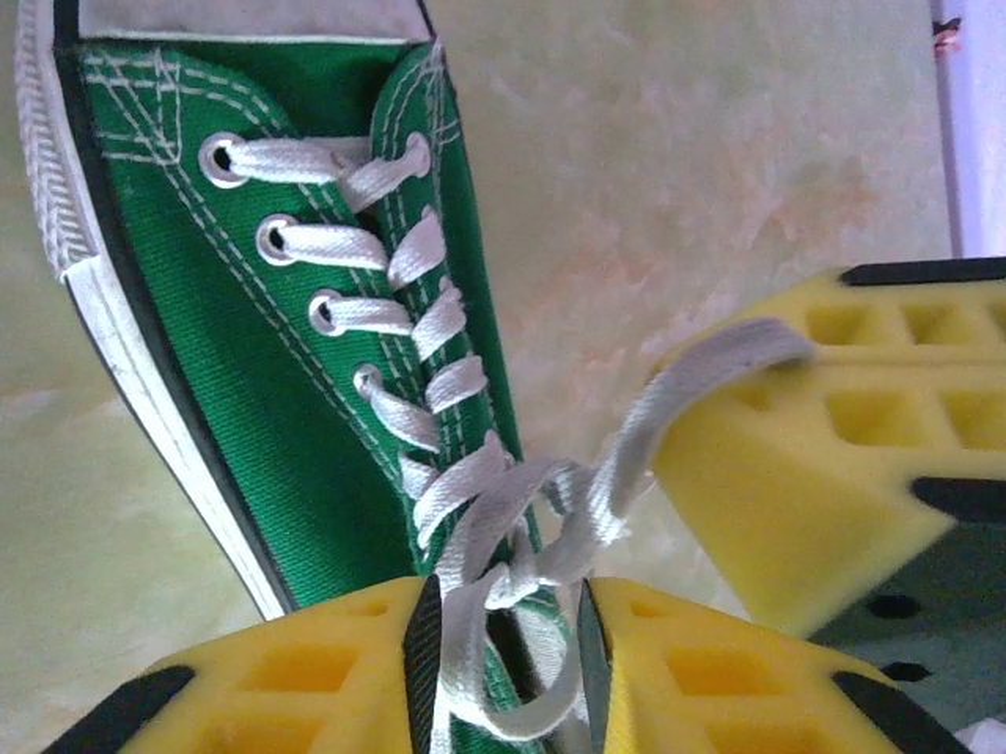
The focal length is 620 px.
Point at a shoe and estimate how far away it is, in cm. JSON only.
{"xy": [249, 173], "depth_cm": 11.6}
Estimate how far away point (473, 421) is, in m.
0.12
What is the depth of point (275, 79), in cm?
11.8
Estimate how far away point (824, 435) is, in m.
0.08
